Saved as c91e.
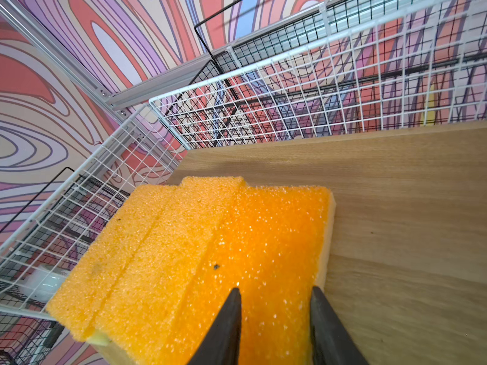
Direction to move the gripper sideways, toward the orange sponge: left.
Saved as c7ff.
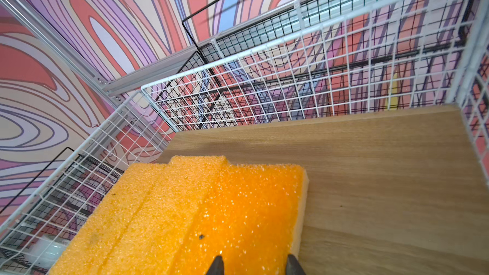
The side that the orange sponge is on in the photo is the left.
